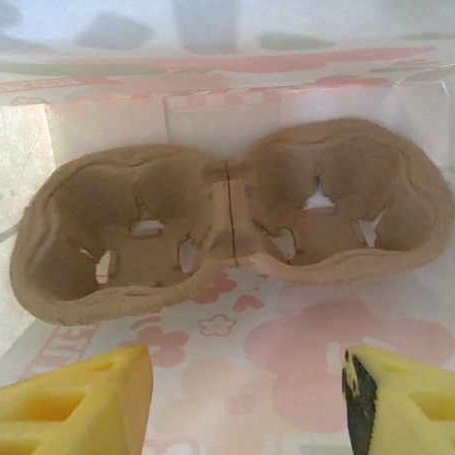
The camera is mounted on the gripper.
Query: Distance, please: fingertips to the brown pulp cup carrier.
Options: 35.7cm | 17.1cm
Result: 17.1cm
